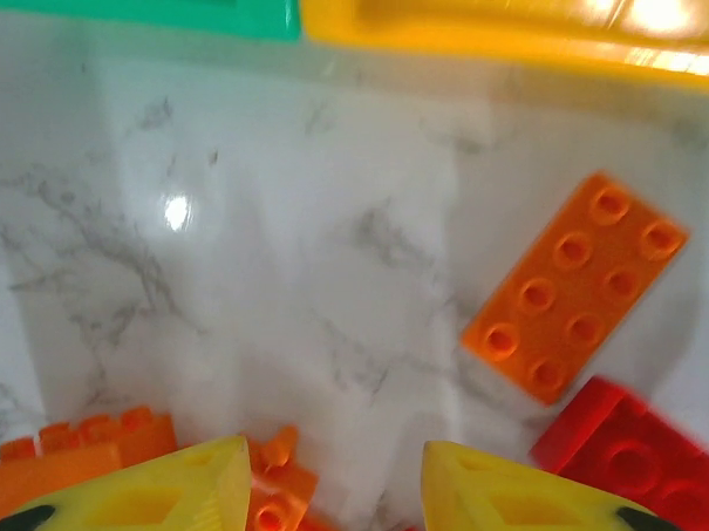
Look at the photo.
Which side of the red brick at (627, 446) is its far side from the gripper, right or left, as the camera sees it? right
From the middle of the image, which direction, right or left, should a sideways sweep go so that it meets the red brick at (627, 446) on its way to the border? right
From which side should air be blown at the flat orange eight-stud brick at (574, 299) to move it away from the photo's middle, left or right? left
